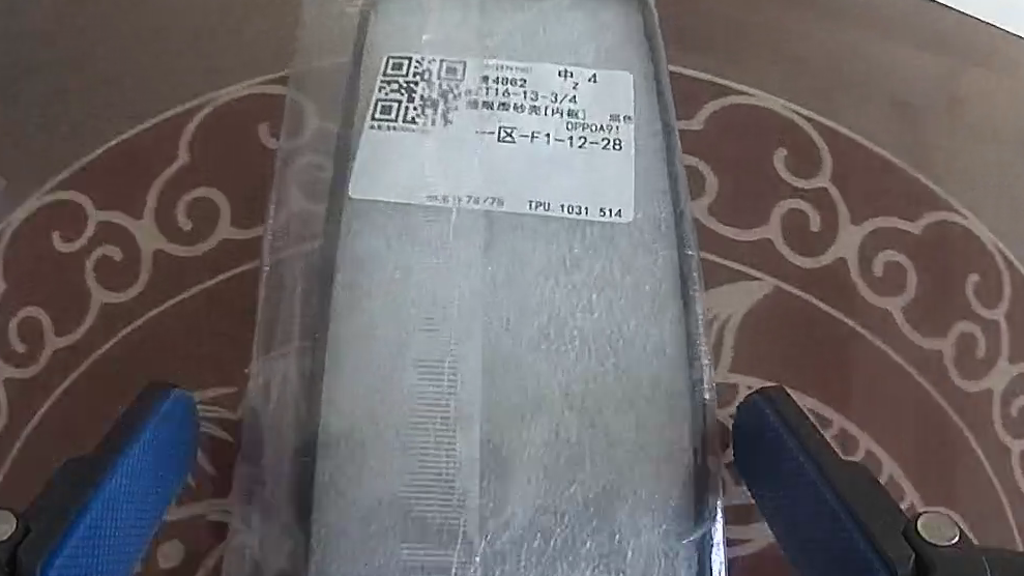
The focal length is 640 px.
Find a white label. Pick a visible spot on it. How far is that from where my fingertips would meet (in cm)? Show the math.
Where the fingertips would meet: at (466, 382), depth: about 12.9 cm
White label: at (459, 133), depth: about 13.5 cm
Ahead = object depth - fingertip depth = 13.5 - 12.9 = 0.6 cm
Right of the fingertips: about -0.2 cm
Down from the fingertips: about -5.2 cm
Distance = sqrt(ahead^2 + right^2 + down^2) = sqrt(0.6^2 + (-0.2)^2 + (-5.2)^2) = 5.2 cm
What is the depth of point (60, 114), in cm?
16.2
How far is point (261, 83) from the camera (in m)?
0.161
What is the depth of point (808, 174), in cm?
14.2
